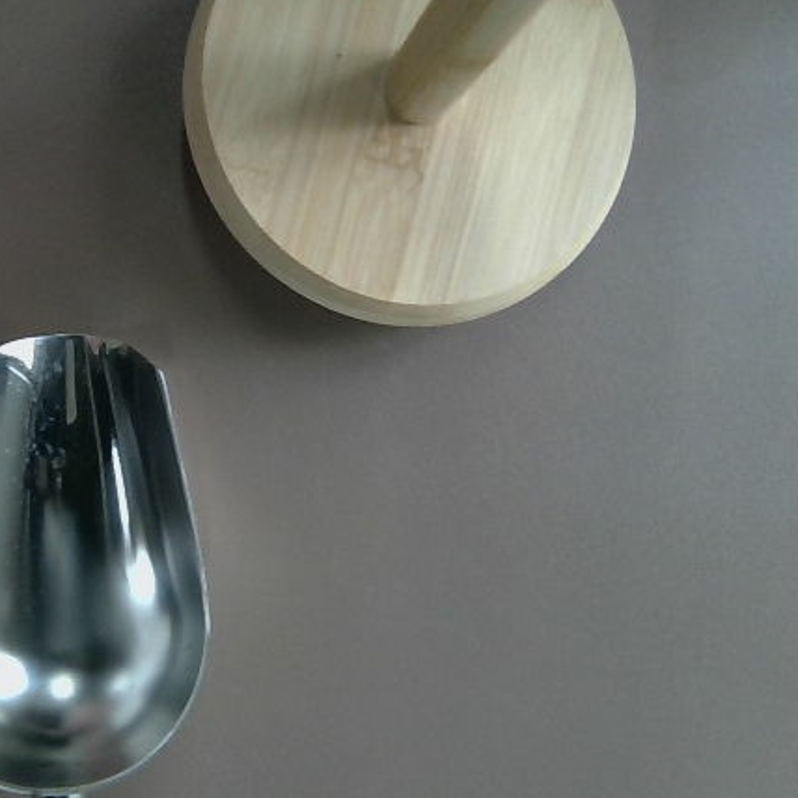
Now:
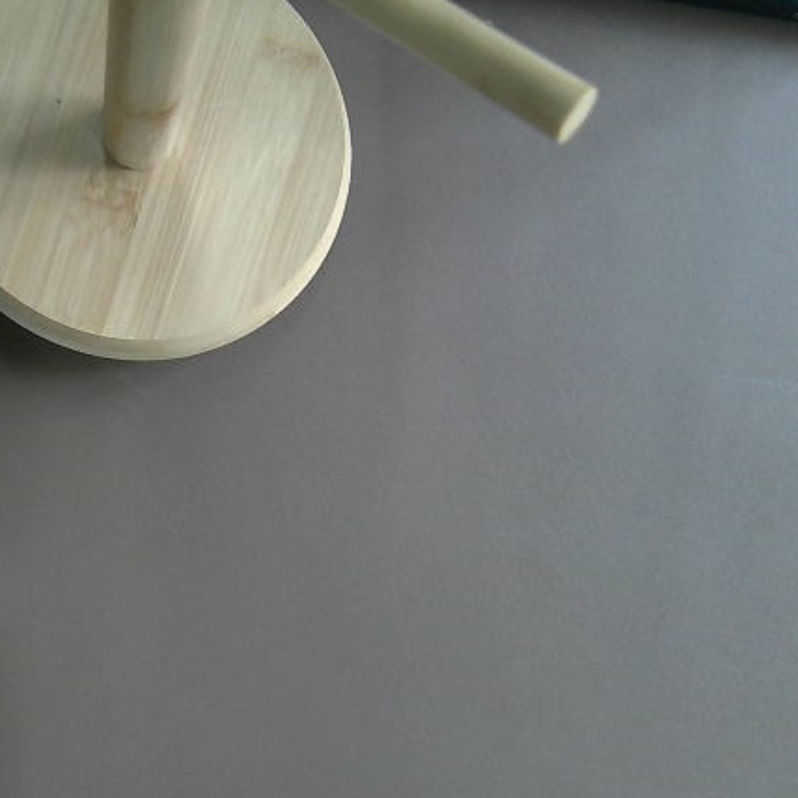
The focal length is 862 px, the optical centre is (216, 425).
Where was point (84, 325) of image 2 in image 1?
[374, 291]
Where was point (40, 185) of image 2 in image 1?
[320, 143]
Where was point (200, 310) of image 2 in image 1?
[491, 272]
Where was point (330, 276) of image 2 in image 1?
[606, 233]
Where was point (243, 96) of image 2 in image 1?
[526, 40]
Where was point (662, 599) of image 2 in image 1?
out of view
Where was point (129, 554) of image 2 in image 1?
[395, 530]
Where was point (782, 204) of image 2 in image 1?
out of view
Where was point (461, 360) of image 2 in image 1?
[746, 319]
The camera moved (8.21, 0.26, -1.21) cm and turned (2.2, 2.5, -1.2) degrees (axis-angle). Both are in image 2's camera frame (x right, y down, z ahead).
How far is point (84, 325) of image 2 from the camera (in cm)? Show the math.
In image 1: (374, 291)
Lens distortion: small
Without the rotation = (374, 291) rotated by (-2.2, -2.5, 1.2) degrees = (337, 328)
Shift in x = 337 - 84 = 253 px
Pixels from centre = 337 - 216 = 121 px
Depth = (focal length · move right - pixels from centre · move ahead) / shift = (862 · 8.21 - 121 · (-1.21)) / 253 = (7077.02 - (-146.41)) / 253 = 7223.43 / 253 = 28.6 cm
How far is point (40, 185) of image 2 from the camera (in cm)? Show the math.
In image 1: (320, 143)
Lens distortion: small
Without the rotation = (320, 143) rotated by (-2.2, -2.5, 1.2) degrees = (286, 182)
Shift in x = 286 - 40 = 246 px
Pixels from centre = 286 - 216 = 70 px
Depth = (focal length · move right - pixels from centre · move ahead) / shift = (862 · 8.21 - 70 · (-1.21)) / 246 = (7077.02 - (-84.7)) / 246 = 7161.72 / 246 = 29.1 cm
